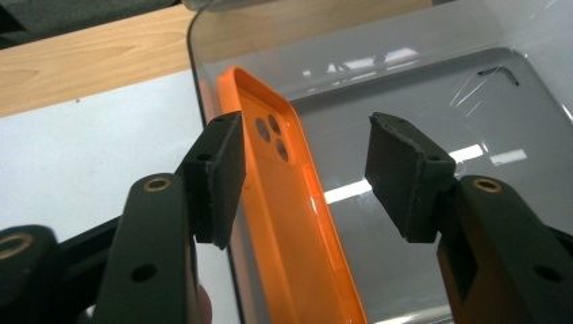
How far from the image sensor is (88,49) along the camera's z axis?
0.28 metres

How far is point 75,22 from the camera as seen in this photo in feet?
3.94

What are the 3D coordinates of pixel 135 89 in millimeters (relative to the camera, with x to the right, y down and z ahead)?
(-121, -58, 235)

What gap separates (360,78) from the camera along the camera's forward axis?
22.3cm

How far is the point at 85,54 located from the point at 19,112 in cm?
7.7

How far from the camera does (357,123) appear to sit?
21.0cm

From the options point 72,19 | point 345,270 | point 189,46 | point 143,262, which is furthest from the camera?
point 72,19

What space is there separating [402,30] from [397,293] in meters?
0.20

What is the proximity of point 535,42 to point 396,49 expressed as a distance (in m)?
0.11

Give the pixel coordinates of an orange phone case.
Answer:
(284, 223)

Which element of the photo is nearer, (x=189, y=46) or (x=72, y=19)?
(x=189, y=46)

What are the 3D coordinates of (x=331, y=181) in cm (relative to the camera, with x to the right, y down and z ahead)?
(3.0, 1.3, 19.7)

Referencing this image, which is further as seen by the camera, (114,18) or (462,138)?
(114,18)

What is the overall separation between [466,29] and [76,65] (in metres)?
0.34

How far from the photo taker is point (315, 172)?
19.4cm

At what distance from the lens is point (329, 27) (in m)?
0.24

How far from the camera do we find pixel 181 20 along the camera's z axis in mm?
284

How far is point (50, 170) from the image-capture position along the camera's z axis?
8.49 inches
